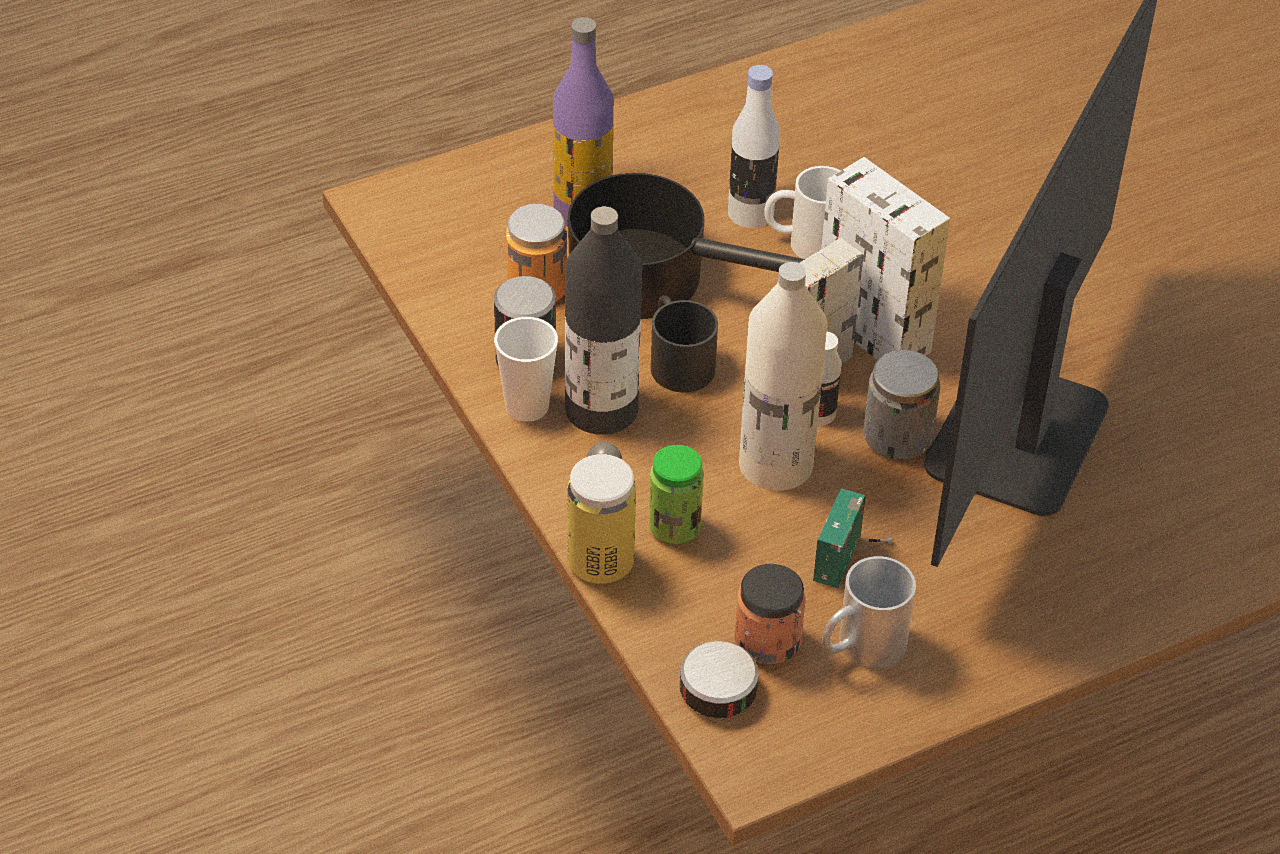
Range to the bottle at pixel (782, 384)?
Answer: 9.6 feet.
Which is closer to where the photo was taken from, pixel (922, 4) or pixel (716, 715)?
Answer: Pixel (716, 715).
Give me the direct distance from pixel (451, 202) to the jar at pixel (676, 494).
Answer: 2.2 feet.
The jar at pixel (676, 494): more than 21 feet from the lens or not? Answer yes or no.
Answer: No.
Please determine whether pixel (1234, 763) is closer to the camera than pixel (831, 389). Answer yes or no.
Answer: No.
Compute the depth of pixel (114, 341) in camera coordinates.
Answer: 13.9 feet.
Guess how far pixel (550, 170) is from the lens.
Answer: 11.3 feet.
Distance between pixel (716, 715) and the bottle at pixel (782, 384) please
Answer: 1.3 feet.
